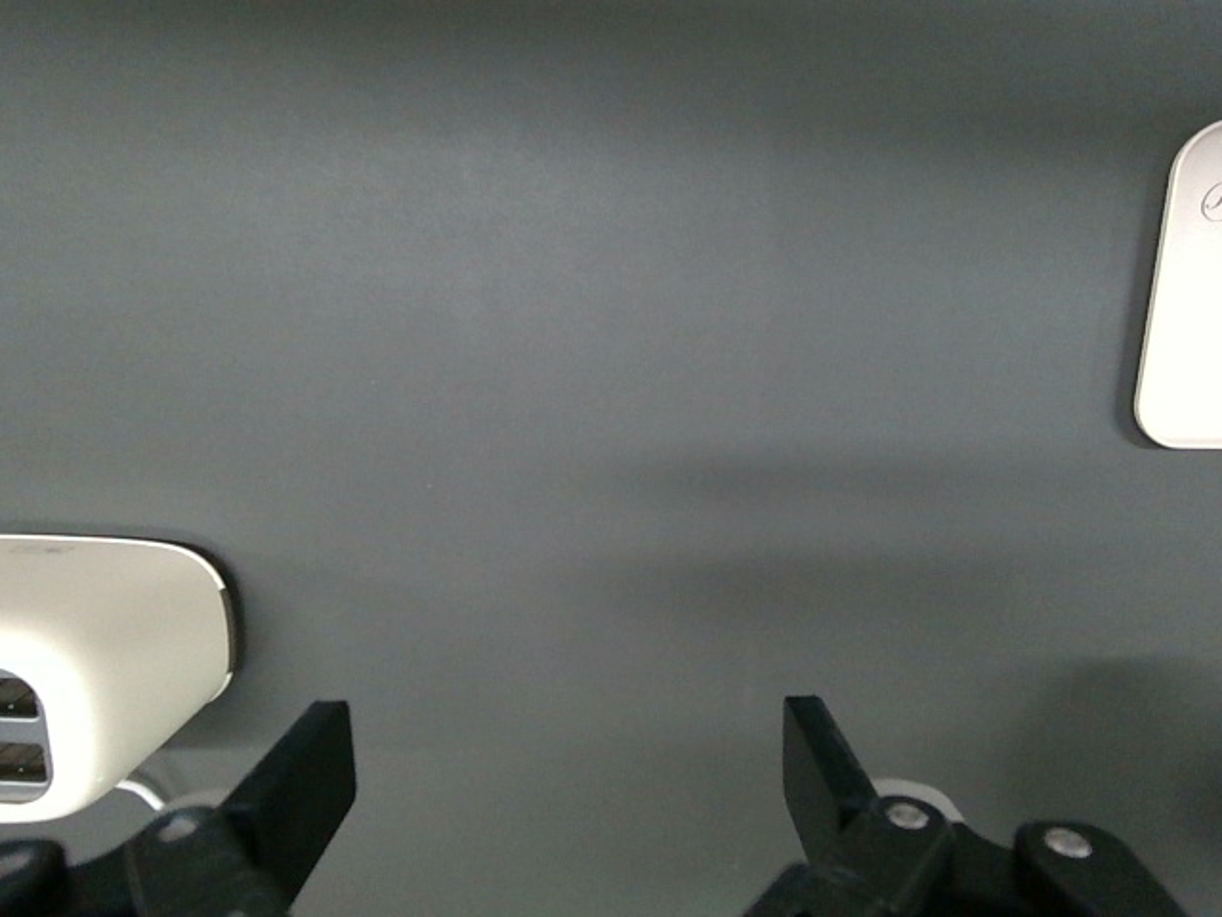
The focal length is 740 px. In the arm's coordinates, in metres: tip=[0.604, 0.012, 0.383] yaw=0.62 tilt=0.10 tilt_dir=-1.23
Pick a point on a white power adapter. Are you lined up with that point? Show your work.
White power adapter: at (117, 625)
Going straight down, the gripper lands at: (617, 455)
Gap right in the image ≈ -0.311 m
Gap up in the image ≈ -0.084 m
Image right, in the arm's axes = (cos(yaw), sin(yaw)) = (cos(0.62), sin(0.62)) = (0.814, 0.581)
Image up, in the arm's axes = (-sin(yaw), cos(yaw)) = (-0.581, 0.814)
Move = gap right × image right + gap up × image up = -0.311 × (0.814, 0.581) + (-0.084) × (-0.581, 0.814) = (-0.204, -0.249) m
Goal = tip + move = (0.604, 0.012) + (-0.204, -0.249) = (0.400, -0.237) m
Distance to move = √((-0.204)² + (-0.249)²) = 0.322 m
Lined up (within 0.02 m)? 0.322 ≥ 0.02, so no
